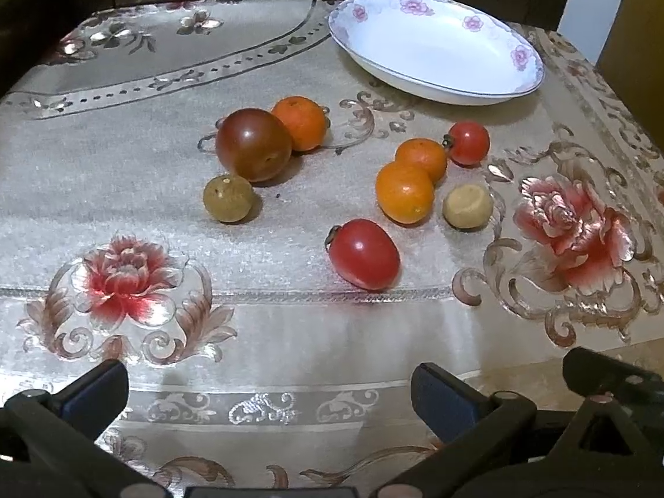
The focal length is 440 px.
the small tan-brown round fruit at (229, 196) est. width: 2.5 cm
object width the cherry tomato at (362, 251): 3.0 cm
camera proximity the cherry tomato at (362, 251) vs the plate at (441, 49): The cherry tomato
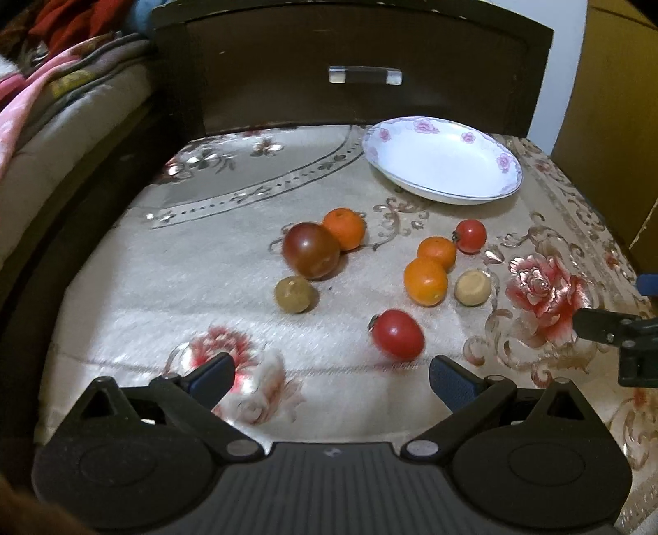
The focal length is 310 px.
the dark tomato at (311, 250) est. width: 4.1 cm
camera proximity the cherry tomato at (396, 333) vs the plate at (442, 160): The cherry tomato
